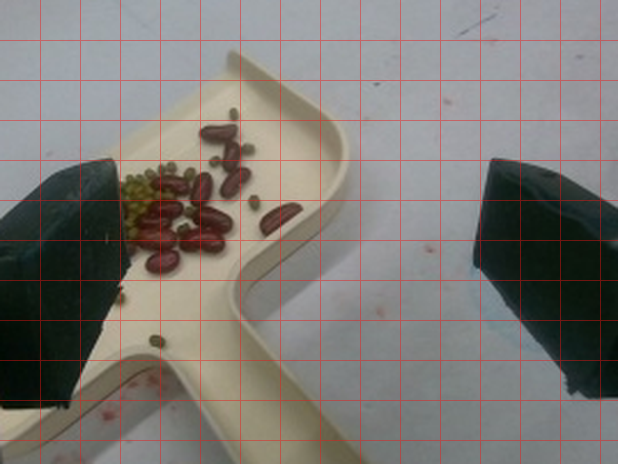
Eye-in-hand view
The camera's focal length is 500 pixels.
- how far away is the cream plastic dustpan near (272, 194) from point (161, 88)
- 9.1 centimeters
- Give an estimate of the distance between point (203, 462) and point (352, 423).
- 4.5 centimeters
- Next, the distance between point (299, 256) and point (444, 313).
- 5.2 centimeters
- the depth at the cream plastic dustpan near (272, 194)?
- 19.6 centimeters
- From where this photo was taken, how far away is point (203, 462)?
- 14.5 centimeters
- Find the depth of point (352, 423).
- 14.7 centimeters
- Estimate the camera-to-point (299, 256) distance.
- 17.9 centimeters
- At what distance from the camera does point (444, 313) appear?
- 16.2 centimeters
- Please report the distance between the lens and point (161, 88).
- 24.0 centimeters
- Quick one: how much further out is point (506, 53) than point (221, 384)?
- 6.6 centimeters
